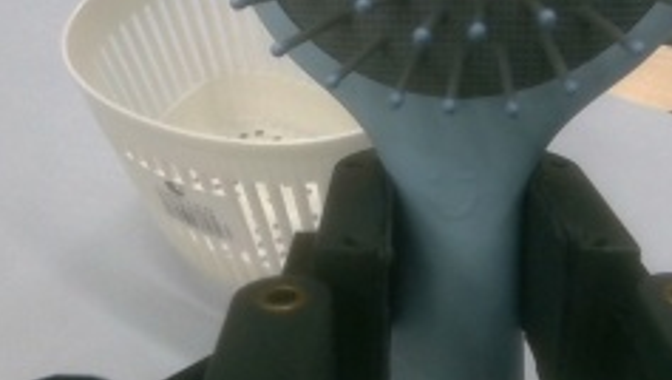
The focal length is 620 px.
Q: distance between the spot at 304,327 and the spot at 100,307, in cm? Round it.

23 cm

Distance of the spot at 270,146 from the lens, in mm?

183 mm

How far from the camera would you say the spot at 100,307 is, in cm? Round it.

28 cm

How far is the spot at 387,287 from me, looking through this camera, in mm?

75 mm

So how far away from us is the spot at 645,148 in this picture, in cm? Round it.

31 cm

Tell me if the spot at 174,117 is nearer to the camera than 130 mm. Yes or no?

No

